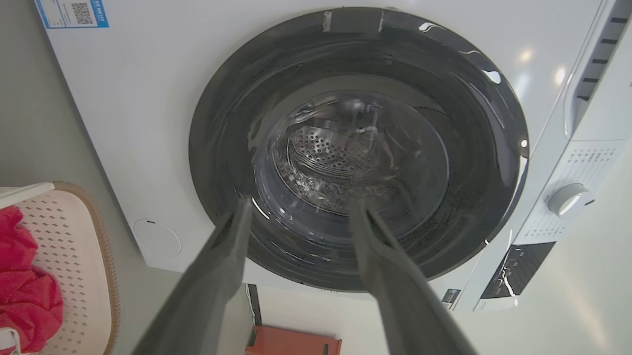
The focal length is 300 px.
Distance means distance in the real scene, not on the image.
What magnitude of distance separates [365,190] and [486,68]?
26.5 cm

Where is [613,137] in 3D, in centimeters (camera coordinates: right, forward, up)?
(40.3, 40.2, 5.4)

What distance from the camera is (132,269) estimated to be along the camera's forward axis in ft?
2.094

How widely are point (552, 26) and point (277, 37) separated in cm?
32.1

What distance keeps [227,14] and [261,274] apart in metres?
0.462

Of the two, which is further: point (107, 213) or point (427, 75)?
point (107, 213)

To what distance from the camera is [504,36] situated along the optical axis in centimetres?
35.8

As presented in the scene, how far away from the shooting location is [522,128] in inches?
15.92

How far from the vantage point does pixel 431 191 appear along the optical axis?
488 mm

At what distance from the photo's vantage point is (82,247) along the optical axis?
405 mm

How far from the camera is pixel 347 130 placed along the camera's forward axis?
479 mm

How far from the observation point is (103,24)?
0.394m

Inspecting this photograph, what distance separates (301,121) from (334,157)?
3.93 inches

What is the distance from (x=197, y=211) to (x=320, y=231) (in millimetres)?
240

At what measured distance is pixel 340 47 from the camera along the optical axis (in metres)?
0.358

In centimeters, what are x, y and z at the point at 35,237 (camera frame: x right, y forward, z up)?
(-40.2, 39.4, -8.7)

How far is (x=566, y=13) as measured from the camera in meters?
0.337

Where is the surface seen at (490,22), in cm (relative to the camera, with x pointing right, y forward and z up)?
(20.1, 34.8, 18.0)

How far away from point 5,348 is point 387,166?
0.574 meters

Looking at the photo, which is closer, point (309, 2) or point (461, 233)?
point (309, 2)
